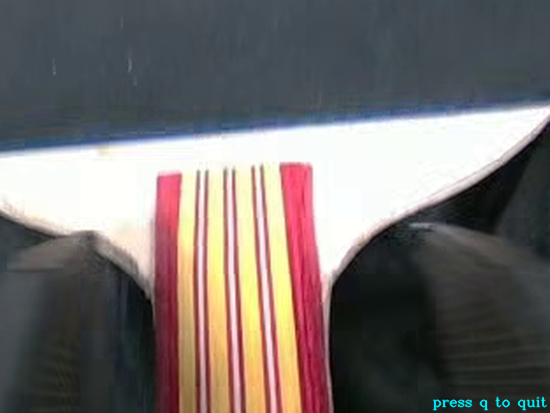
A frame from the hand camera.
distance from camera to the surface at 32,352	6.9 centimetres
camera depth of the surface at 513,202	12.7 centimetres
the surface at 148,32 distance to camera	13.9 centimetres
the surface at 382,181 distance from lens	12.1 centimetres
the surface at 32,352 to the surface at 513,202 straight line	9.0 centimetres
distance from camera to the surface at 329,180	12.2 centimetres
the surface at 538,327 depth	7.8 centimetres
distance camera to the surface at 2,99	13.4 centimetres
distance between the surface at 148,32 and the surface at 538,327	9.5 centimetres
